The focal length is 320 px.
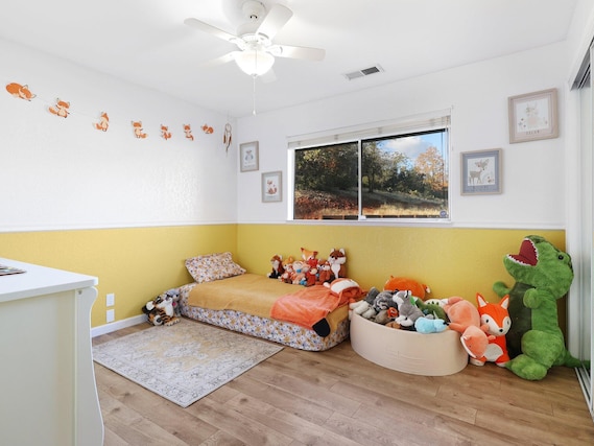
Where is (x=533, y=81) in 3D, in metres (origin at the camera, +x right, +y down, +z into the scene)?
(1.86, -1.11, 2.55)

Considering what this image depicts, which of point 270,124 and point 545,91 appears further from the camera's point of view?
point 270,124

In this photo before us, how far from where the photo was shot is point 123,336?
9.54 ft

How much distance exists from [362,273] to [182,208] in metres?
2.14

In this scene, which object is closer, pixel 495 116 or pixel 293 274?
pixel 495 116

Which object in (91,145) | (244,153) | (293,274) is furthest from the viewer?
(244,153)

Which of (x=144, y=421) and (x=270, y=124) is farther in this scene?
(x=270, y=124)

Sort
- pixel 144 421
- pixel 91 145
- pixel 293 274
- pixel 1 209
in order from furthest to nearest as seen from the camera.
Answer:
pixel 293 274
pixel 91 145
pixel 1 209
pixel 144 421

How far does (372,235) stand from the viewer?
3.28 meters

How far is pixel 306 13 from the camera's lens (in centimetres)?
210

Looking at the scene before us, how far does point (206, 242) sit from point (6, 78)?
230 centimetres

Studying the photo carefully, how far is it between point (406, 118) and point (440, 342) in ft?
6.59

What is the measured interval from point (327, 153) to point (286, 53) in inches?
65.3

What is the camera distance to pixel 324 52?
6.80 feet

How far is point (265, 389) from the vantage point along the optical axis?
2066 mm

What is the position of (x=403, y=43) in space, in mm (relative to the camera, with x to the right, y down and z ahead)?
(812, -1371, 2473)

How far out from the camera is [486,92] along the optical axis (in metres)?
2.74

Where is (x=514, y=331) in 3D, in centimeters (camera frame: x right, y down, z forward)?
(159, 80, 239)

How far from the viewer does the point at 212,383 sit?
2108mm

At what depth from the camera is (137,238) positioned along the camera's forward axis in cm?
325

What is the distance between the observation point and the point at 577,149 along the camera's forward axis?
2.29 m

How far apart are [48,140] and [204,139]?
1610mm

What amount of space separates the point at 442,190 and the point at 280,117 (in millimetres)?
2059
